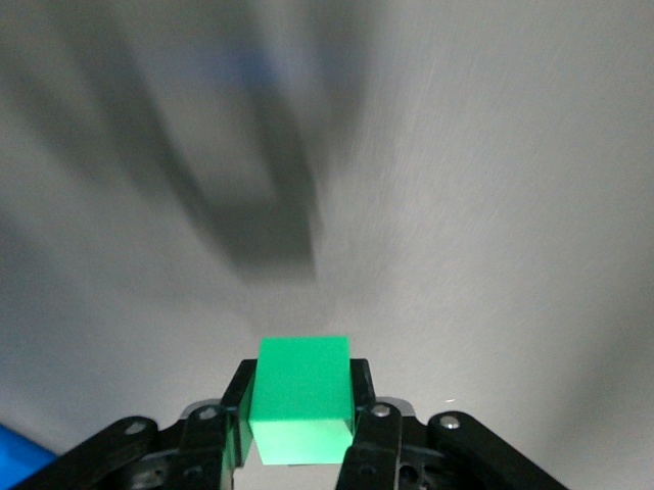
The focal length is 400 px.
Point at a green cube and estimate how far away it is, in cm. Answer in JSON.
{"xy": [302, 408], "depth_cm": 13.1}
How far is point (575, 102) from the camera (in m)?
0.137
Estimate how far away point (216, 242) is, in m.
0.174
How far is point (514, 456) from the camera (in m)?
0.095
